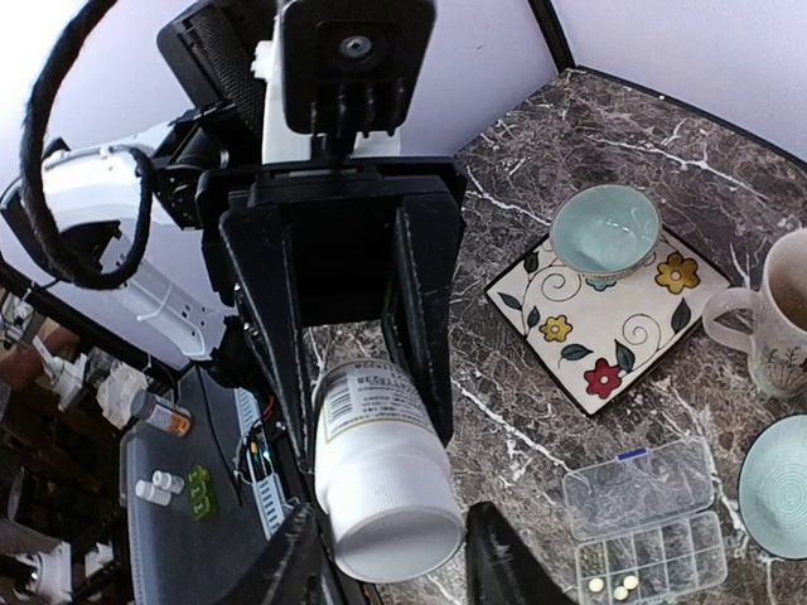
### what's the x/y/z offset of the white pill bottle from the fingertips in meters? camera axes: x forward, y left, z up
-0.011, 0.002, 0.017

